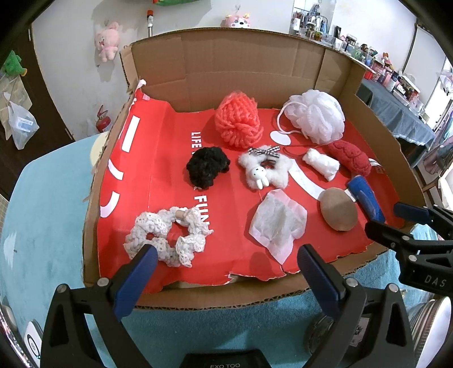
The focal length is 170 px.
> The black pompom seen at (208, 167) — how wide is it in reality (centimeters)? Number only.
4.4
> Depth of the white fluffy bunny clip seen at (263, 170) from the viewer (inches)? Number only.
6.7
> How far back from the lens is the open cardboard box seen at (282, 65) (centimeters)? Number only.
19.3
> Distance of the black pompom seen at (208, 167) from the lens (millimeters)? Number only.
164
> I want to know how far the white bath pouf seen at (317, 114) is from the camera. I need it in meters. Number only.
0.195
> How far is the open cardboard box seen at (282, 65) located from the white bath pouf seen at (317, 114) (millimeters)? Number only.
92
